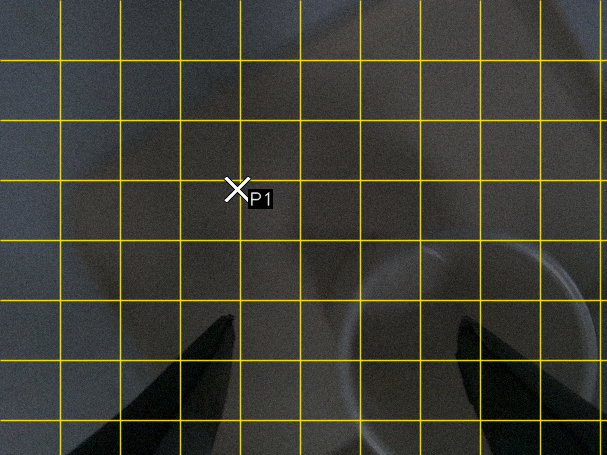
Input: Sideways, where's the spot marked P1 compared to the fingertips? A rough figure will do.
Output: 0.05 m to the left
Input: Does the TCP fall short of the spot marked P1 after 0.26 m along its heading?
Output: no
